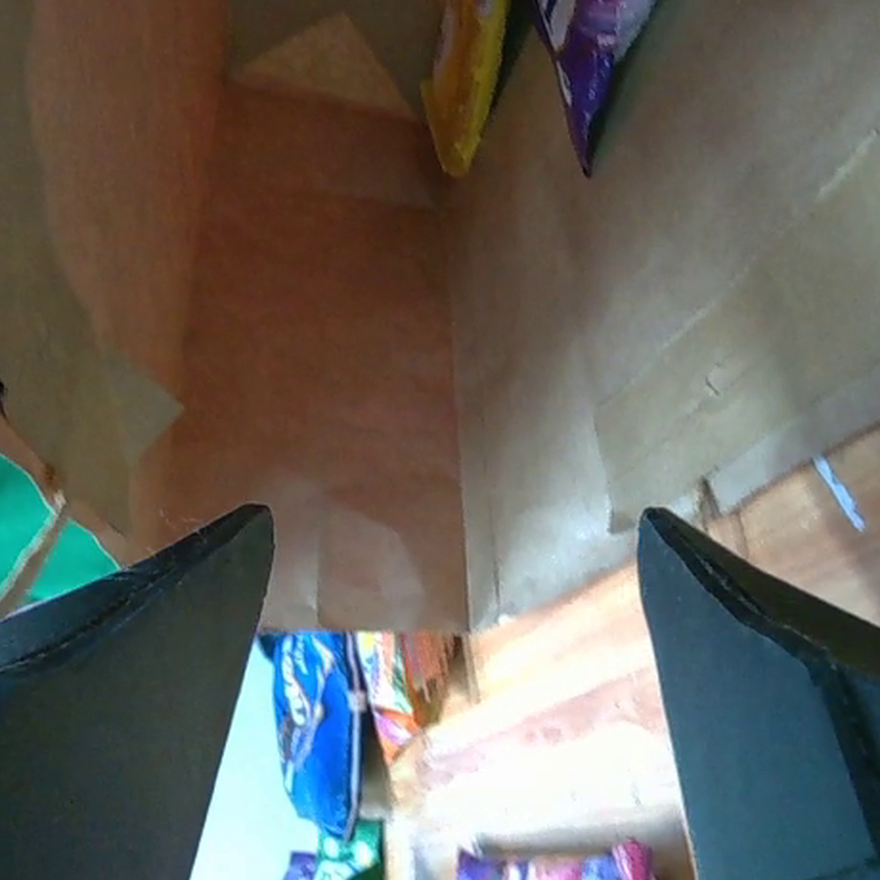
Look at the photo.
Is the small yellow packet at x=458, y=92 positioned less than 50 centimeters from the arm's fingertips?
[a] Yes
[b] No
a
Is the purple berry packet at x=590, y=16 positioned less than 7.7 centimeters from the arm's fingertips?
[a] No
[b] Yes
a
